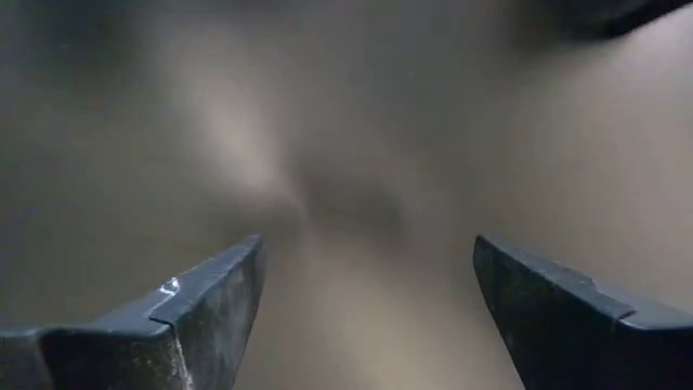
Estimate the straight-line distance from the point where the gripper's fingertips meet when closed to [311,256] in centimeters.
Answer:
8.7

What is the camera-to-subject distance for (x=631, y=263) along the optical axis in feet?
0.69

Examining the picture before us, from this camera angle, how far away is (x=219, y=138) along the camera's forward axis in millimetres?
184

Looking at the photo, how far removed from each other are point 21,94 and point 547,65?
28.0 cm

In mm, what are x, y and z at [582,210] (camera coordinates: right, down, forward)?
(140, 9, 206)

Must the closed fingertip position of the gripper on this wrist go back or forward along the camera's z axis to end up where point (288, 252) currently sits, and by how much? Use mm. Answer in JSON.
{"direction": "forward", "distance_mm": 80}

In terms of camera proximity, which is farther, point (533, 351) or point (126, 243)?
point (126, 243)

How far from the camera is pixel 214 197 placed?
7.26 inches

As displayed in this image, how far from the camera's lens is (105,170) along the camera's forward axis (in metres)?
0.18

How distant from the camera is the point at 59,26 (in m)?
0.17

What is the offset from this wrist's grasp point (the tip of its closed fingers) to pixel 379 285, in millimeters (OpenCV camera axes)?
(9, 31, 86)

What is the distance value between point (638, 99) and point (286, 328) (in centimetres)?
24.4

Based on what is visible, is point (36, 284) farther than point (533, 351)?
Yes

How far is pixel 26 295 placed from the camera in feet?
0.58

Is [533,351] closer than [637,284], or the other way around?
[533,351]

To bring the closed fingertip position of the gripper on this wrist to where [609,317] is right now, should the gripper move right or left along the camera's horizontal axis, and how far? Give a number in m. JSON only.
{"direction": "right", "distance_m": 0.035}

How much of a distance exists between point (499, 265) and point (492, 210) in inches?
4.64

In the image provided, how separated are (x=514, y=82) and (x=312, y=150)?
121 millimetres

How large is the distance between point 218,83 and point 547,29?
0.613 ft

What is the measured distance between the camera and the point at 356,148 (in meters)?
0.19

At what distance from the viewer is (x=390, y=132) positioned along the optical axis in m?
0.19

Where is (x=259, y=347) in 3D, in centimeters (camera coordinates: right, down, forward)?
(-4.6, 8.2, 18.9)

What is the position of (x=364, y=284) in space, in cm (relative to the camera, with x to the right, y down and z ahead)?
(1.1, 4.9, 19.4)

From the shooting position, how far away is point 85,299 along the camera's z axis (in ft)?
0.59

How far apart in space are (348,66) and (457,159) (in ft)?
0.26
